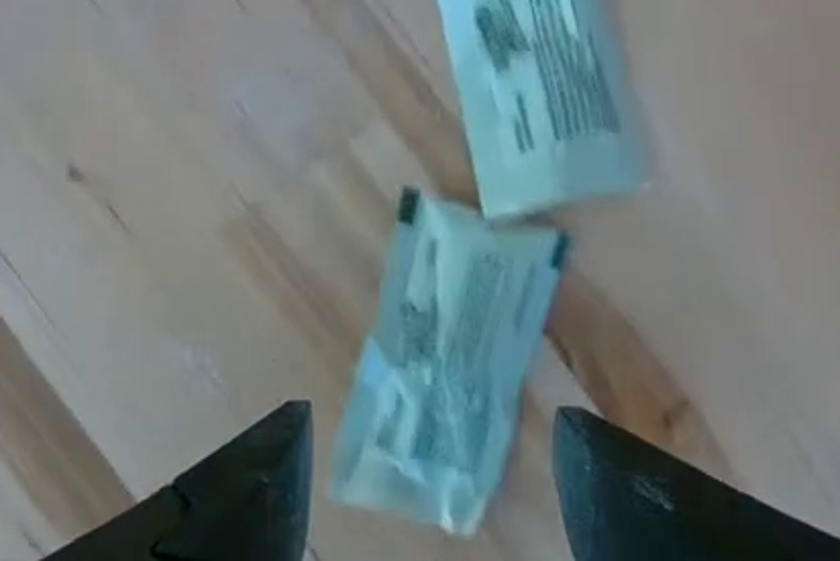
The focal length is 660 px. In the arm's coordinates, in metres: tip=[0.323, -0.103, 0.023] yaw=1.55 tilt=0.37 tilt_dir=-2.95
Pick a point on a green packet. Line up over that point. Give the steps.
Green packet: pixel (431, 415)
Where the gripper would land: (444, 425)
Error right in the picture: about -0.003 m
Error up in the picture: about 0.002 m
Picture right, in the arm's axes = (cos(yaw), sin(yaw)) = (cos(1.55), sin(1.55)) = (0.021, 1.000)
Picture up, in the arm's axes = (-sin(yaw), cos(yaw)) = (-1.000, 0.021)
Move = error right * picture right + error up * picture up = -0.003 * (0.021, 1.000) + 0.002 * (-1.000, 0.021) = (-0.002, -0.003) m
New position = tip + move = (0.323, -0.103) + (-0.002, -0.003) = (0.321, -0.106) m
Length of the move = sqrt((-0.002)^2 + (-0.003)^2) = 0.004 m
Lined up before the move (within 0.02 m)? 0.004 < 0.02, so yes
